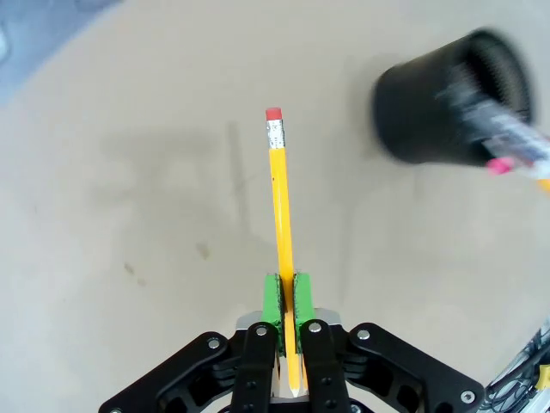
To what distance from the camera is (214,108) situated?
7.98 inches

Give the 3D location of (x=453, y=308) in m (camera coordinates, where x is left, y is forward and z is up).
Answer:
(-0.187, 0.278, -0.102)

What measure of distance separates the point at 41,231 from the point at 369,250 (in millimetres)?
265

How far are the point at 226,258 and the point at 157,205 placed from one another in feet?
0.207

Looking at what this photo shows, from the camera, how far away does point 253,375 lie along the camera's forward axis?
84mm

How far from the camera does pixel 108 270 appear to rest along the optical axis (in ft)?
0.690

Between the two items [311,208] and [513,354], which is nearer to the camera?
[311,208]

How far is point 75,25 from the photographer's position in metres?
0.169

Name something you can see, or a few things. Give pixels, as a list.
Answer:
- yellow pencil [279,224]

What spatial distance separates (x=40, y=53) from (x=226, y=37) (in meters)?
0.148

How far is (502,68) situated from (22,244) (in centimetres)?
37.5

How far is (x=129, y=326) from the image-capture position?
0.221 metres

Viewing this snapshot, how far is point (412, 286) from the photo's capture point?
0.855 ft

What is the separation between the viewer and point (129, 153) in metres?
0.198

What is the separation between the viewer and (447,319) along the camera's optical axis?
27.9 centimetres

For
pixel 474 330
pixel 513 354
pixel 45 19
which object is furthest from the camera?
pixel 513 354

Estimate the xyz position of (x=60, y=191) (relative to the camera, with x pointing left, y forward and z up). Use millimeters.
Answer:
(159, 193, 14)

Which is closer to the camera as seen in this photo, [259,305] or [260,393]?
[260,393]
